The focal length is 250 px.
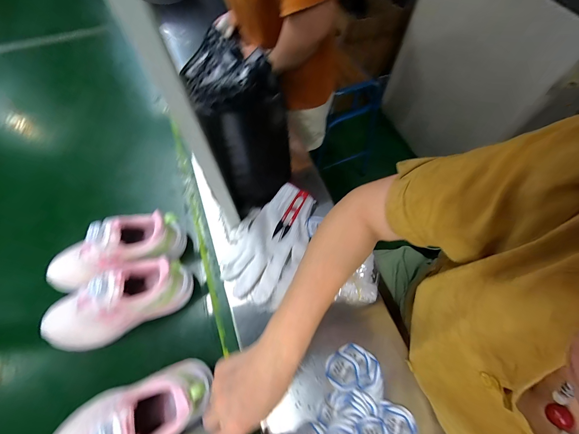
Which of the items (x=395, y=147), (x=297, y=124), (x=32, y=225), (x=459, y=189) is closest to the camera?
(x=459, y=189)

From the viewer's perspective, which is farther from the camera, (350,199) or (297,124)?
(297,124)

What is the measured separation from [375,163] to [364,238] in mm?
1054

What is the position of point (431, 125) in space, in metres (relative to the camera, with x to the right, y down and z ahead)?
(0.866, -0.559, 1.560)

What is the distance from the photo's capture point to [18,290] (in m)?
0.456

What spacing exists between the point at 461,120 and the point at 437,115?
15.1 centimetres

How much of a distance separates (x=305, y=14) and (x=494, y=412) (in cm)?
59.6

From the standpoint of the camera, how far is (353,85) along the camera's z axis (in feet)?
3.020

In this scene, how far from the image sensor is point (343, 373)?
36.4 centimetres

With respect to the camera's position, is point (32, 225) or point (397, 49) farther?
point (397, 49)

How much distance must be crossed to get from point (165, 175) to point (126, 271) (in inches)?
8.85

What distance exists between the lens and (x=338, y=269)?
1.029 ft

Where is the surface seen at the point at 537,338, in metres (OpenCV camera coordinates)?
(0.202, 0.100, 0.208)

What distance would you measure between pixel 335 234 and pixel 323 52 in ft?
1.853

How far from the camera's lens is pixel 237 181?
1.446 feet

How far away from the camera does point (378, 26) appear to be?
123.3cm

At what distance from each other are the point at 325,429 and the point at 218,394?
0.169 m

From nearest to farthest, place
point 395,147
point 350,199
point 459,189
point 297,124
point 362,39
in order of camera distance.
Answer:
point 459,189 < point 350,199 < point 297,124 < point 362,39 < point 395,147

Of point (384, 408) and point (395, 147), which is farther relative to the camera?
point (395, 147)

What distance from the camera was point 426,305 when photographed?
323 mm

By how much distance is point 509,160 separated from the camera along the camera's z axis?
187mm

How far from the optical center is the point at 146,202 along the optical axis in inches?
20.69

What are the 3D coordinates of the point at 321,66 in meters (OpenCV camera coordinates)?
(0.087, -0.415, 0.703)
